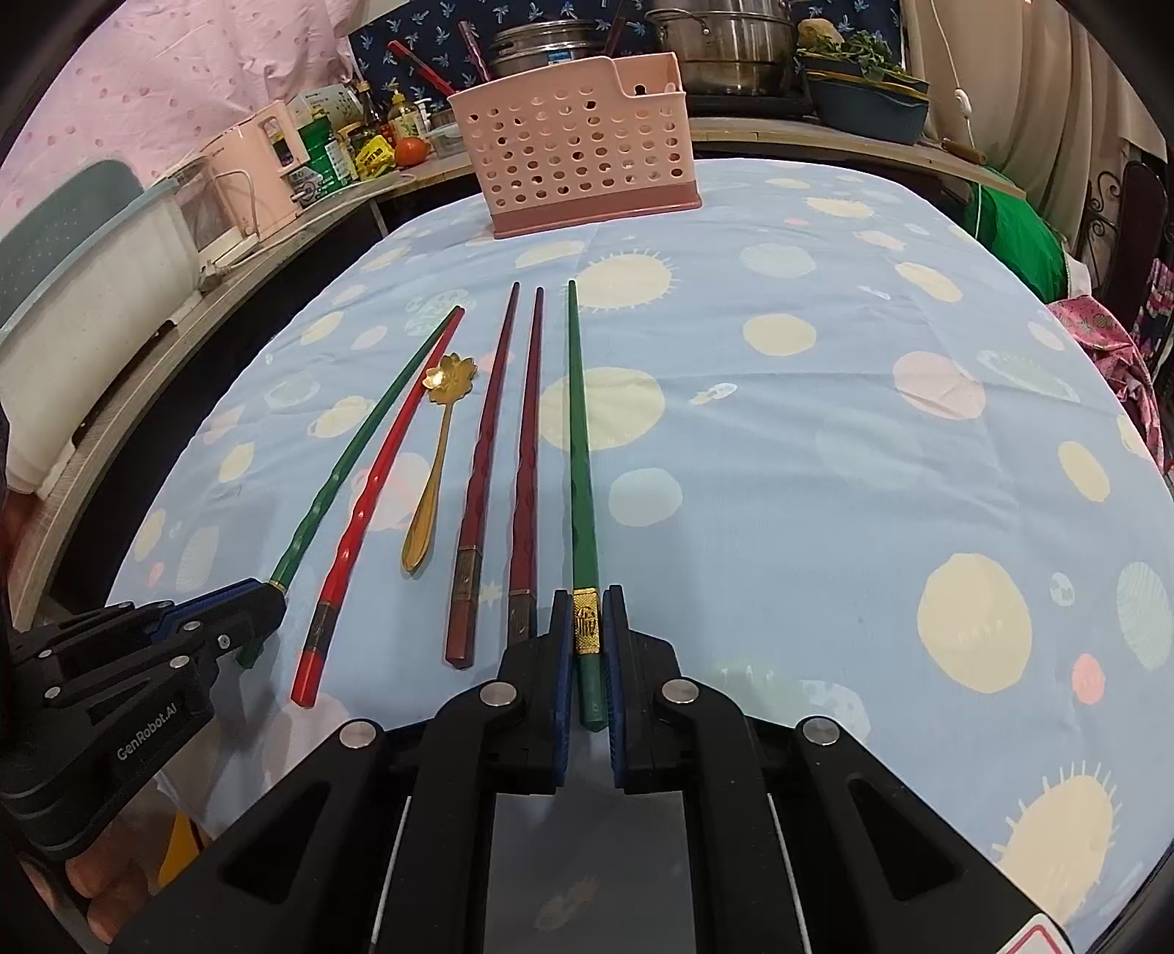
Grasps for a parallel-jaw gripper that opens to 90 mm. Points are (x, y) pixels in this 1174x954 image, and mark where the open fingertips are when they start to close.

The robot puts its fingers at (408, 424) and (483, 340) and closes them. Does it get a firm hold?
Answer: Yes

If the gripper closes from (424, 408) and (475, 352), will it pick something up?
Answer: Yes

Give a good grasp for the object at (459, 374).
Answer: [[409, 401], [494, 356]]

